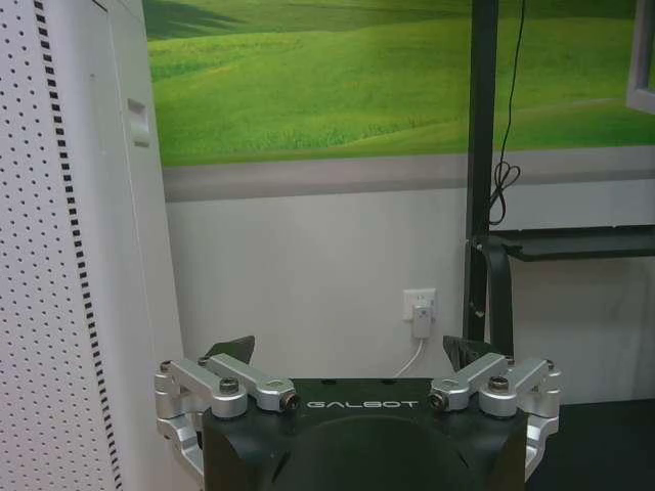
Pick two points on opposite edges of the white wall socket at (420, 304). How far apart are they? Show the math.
Physical size: about 8.3 cm
Edge pixels: (403, 304), (435, 304)
Apparent size = 435 - 403 = 32 px
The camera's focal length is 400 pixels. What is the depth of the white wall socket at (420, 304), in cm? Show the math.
Distance = focal length * physical size / apparent size = 400 * 8.3 / 32 = 103.8 cm
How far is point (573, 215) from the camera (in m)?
1.030
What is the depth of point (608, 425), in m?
1.022
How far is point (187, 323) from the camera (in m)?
1.034
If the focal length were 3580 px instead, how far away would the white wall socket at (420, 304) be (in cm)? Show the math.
Distance = focal length * physical size / apparent size = 3580 * 8.3 / 32 = 928.6 cm
